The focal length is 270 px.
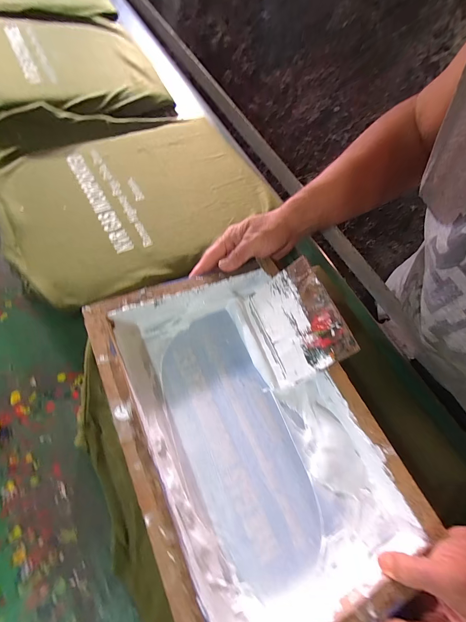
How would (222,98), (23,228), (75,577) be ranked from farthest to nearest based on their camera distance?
(222,98) → (23,228) → (75,577)

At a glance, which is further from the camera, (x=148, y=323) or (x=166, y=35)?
(x=166, y=35)

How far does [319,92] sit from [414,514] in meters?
1.227

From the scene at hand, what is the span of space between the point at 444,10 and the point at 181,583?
1.123m

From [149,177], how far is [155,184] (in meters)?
0.025

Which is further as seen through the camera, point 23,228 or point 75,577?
point 23,228

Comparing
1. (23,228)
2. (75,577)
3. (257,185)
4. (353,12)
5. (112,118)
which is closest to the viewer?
(75,577)

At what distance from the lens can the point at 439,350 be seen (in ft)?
1.114

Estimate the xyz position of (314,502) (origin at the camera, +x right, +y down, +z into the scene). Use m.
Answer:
(0.097, 0.229, 0.283)

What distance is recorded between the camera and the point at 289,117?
3.864ft

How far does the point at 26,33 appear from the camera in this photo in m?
0.784

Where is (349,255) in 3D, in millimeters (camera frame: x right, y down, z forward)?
(223, -97, 508)

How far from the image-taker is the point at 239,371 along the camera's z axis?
36.5 cm

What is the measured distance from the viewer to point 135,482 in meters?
0.253

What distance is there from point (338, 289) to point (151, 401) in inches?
14.03

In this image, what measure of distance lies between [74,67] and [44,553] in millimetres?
958

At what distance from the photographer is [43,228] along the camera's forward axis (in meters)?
0.463

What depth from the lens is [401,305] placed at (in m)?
0.448

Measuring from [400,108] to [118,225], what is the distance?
43.7 centimetres

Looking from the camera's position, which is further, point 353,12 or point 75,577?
point 353,12

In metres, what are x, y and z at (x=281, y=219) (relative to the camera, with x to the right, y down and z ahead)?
(0.070, -0.121, 0.387)

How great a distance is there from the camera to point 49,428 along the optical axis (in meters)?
0.335

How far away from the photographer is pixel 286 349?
1.139ft
